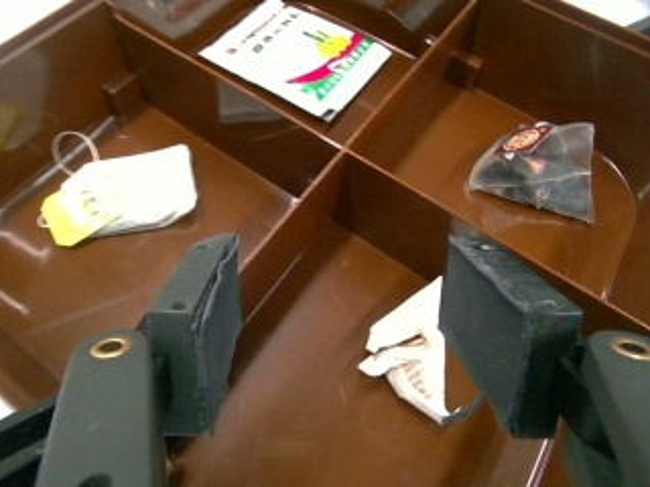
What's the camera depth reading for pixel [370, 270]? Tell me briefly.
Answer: About 195 millimetres from the camera.
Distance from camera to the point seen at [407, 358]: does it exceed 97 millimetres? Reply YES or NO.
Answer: YES.
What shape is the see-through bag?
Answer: It is roughly a pyramid, with a triangular outline.
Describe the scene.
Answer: A dark two-jawed gripper is open over a glossy brown tray split into compartments. The compartments hold a few small items, including a white bag with a yellow tag, a printed white packet, a see-through bag with dark contents and a crumpled whitish wrapper.
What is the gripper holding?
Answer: Nothing that can be seen; its jaws are open.
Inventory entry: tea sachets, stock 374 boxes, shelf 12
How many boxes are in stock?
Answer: There are 374 boxes in stock.
